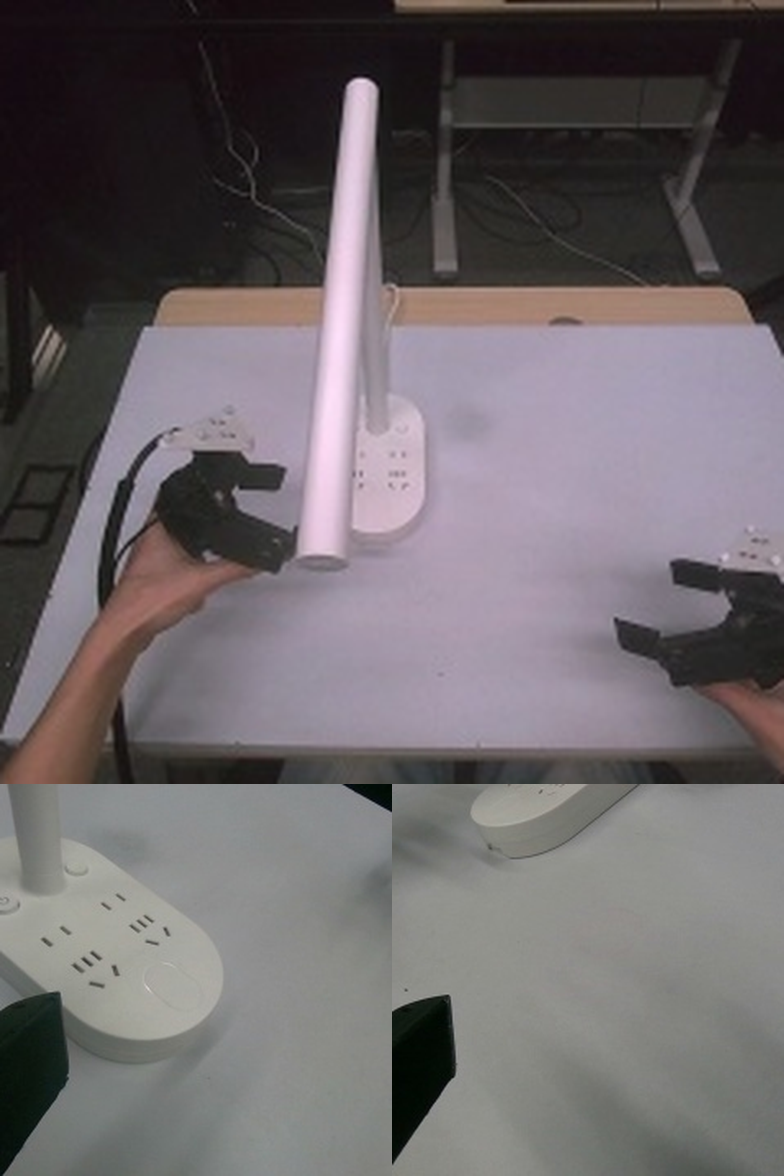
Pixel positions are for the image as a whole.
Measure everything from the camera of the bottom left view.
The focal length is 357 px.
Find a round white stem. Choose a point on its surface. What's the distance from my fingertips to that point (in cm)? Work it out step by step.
Where the fingertips would meet: at (233, 1004), depth ≈ 11.4 cm
Round white stem: at (38, 834), depth ≈ 18.0 cm
Forward = object depth − fingertip depth = 18.0 − 11.4 = 6.6 cm
Right of the fingertips ≈ -9.4 cm
Down from the fingertips ≈ -8.3 cm
Distance = √(forward² + right² + down²) = √(6.6² + (-9.4)² + (-8.3)²) = 14.2 cm
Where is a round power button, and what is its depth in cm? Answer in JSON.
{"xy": [2, 904], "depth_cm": 19.7}
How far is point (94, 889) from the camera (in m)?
0.225
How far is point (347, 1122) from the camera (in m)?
0.212
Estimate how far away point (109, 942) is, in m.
0.205
